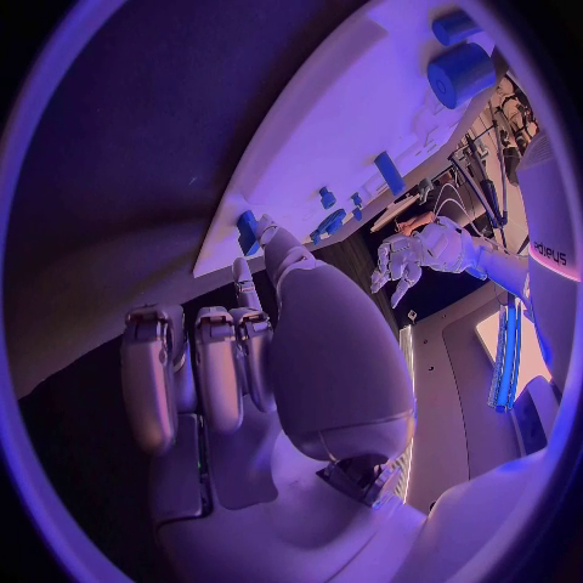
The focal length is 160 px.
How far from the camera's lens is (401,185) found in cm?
12.1

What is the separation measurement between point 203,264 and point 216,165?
0.108 m

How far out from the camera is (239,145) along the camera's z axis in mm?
72

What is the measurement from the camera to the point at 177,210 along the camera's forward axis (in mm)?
81

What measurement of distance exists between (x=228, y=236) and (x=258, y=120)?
0.096 meters

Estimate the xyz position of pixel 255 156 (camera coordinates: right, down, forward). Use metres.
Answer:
(-0.017, -0.058, 0.075)

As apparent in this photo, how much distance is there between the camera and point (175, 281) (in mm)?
154

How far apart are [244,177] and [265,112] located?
0.033 m

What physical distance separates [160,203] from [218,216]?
0.046 m

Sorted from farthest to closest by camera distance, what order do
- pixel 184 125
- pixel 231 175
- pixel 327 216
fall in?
pixel 327 216
pixel 231 175
pixel 184 125

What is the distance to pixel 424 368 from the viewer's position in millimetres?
1647

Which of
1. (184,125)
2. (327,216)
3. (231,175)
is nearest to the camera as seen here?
(184,125)

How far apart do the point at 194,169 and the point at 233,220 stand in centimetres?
6.1

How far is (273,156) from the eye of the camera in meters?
0.075

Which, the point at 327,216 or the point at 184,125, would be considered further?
the point at 327,216

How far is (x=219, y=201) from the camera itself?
0.101m

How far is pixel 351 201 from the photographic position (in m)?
0.260

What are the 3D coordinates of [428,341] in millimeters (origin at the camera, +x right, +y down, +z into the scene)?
(2211, 629, 1944)

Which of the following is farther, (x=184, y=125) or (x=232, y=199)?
(x=232, y=199)

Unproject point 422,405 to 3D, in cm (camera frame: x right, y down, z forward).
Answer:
(152.1, 102.1, 129.0)

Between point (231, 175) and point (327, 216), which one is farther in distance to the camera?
point (327, 216)

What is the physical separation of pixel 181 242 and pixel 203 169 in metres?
0.058

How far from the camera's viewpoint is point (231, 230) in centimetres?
13.8
